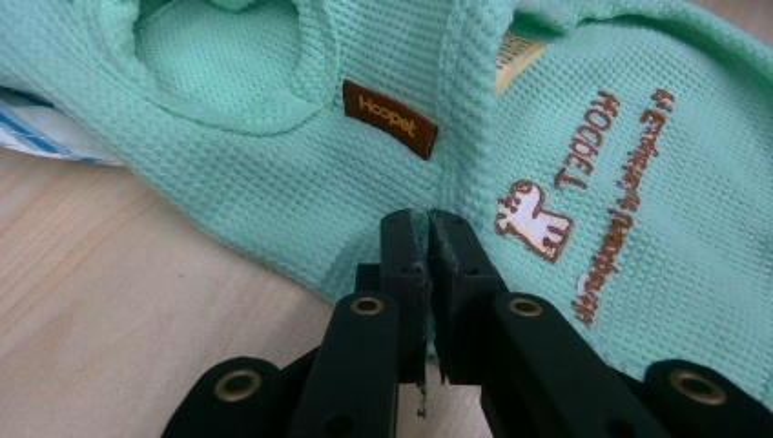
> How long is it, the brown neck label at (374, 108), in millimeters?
Around 28 mm
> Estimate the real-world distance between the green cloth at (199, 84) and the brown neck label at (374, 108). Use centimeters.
Around 4.8 cm
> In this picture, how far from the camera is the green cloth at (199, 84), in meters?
Around 0.105 m
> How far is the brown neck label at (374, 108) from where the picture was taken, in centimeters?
Around 10.1 cm
